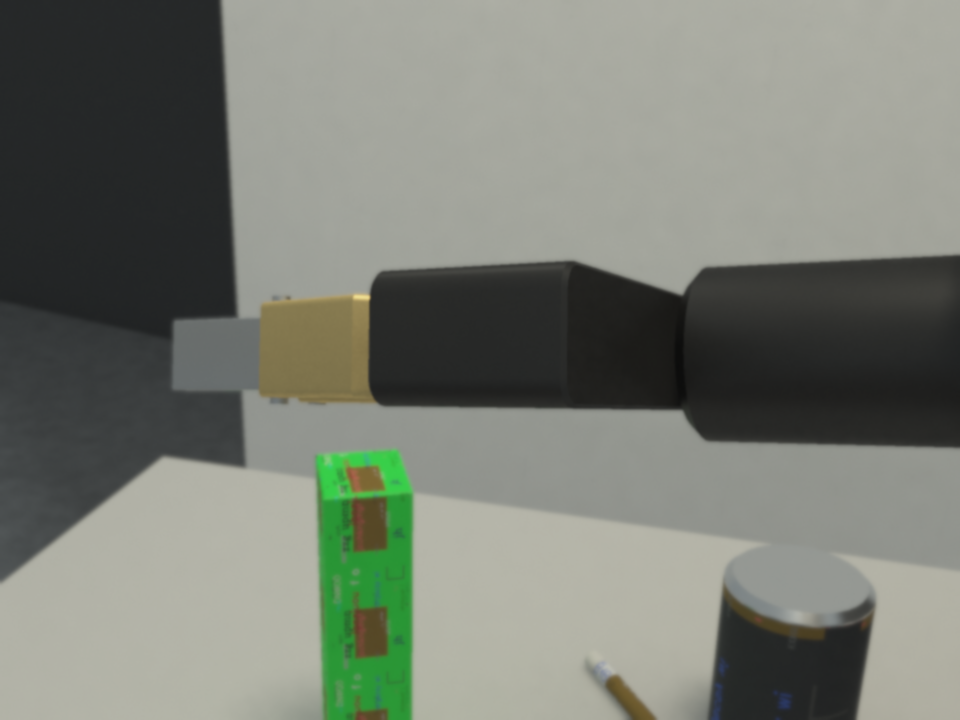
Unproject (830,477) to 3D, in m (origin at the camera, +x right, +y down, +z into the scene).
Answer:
(0.302, 0.101, 0.962)

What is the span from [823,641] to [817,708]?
0.125ft

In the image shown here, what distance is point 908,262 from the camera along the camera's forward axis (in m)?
0.230

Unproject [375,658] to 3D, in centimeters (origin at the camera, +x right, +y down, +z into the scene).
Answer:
(-4.8, 13.8, 51.7)

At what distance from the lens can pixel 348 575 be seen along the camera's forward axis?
499mm

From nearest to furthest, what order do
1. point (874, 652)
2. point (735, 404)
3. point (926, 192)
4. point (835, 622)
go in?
point (735, 404) → point (835, 622) → point (874, 652) → point (926, 192)

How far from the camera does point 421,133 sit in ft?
3.137

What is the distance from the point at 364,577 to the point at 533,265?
332 mm

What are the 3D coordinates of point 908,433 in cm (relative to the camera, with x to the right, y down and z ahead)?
(8.7, 1.5, 22.7)

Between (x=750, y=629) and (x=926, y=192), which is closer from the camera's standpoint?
(x=750, y=629)

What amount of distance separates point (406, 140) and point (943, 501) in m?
0.551

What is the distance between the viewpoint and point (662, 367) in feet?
0.775

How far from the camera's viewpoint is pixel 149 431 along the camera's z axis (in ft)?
10.755

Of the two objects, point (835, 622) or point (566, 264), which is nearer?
point (566, 264)

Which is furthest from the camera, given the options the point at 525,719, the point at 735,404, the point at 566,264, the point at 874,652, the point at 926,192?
the point at 926,192

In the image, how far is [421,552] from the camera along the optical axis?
31.08 inches

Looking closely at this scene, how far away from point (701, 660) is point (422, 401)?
52.2 centimetres

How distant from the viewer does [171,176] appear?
12.538 ft

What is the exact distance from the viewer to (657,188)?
919 millimetres

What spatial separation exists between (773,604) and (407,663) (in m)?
0.176

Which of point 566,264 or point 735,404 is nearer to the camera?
point 566,264

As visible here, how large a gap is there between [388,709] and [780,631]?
19.0 cm

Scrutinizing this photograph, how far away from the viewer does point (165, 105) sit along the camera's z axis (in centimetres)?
374.3
